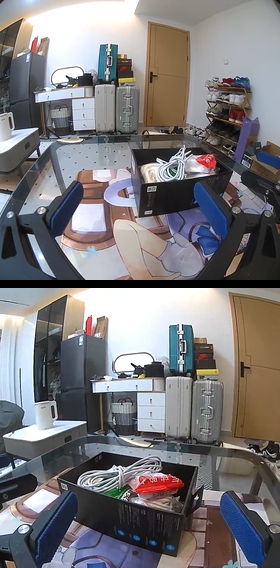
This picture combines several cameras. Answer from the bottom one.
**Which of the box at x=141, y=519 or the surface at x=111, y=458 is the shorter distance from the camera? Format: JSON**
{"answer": "box at x=141, y=519"}

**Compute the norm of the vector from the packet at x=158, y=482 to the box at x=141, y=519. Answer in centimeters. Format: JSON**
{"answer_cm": 4.5}

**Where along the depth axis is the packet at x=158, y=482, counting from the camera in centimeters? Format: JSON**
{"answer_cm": 18.6}

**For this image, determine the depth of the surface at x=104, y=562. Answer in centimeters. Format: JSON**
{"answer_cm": 15.6}

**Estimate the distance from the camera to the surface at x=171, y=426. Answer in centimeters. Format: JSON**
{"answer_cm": 197.7}

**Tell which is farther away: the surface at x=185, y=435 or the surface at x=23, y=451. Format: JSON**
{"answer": "surface at x=185, y=435"}

